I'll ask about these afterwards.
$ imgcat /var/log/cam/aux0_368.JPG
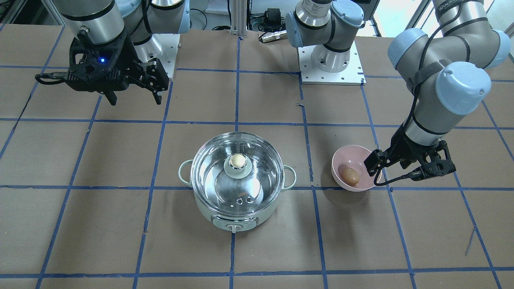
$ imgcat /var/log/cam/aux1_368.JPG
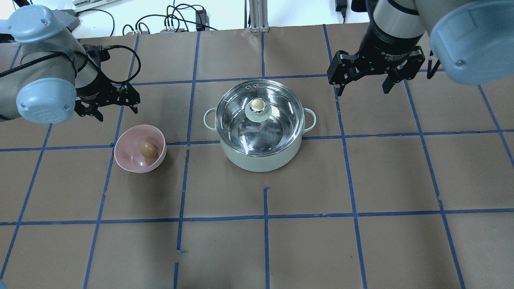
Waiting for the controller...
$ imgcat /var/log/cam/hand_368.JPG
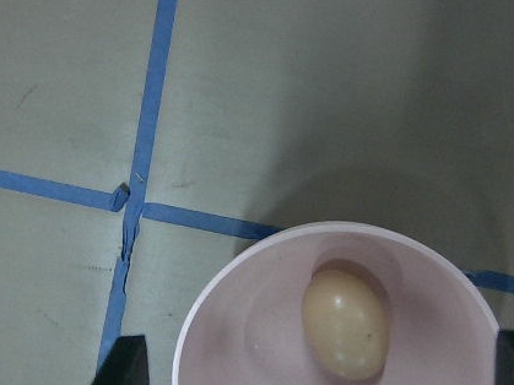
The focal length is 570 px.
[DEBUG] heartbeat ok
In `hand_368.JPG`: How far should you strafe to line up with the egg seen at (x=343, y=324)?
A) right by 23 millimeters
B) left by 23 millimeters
A)
